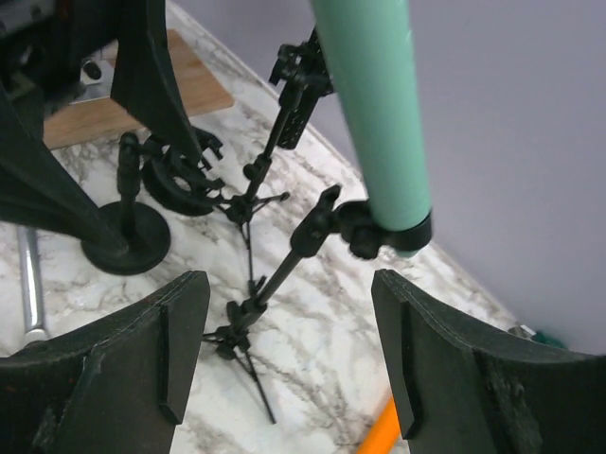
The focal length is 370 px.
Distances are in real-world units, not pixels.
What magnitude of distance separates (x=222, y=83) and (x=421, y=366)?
0.754 m

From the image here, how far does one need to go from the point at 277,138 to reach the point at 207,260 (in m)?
0.201

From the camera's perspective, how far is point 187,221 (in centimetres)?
54.8

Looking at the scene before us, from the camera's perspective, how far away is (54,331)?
0.412m

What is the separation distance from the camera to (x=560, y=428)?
4.5 cm

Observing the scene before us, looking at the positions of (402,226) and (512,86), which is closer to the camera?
(402,226)

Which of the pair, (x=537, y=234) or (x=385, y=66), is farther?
(x=537, y=234)

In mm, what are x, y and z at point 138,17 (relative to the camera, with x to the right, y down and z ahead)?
(-96, -122, 212)

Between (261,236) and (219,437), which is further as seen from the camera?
(261,236)

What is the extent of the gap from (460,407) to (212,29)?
3.022ft

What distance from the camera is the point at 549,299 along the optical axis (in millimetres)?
643

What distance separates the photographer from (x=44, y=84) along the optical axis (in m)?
0.218

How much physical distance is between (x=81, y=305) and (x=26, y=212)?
0.915ft

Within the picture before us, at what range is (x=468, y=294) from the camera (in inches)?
26.93

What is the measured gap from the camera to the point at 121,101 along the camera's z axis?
0.859 feet

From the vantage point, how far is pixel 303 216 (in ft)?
2.088

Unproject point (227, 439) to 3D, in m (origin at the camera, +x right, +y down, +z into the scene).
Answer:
(-0.089, 0.240, 0.420)

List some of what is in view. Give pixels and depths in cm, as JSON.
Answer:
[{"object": "microphone", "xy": [374, 104], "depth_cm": 15.0}, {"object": "clip", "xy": [379, 232], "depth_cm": 20.9}]
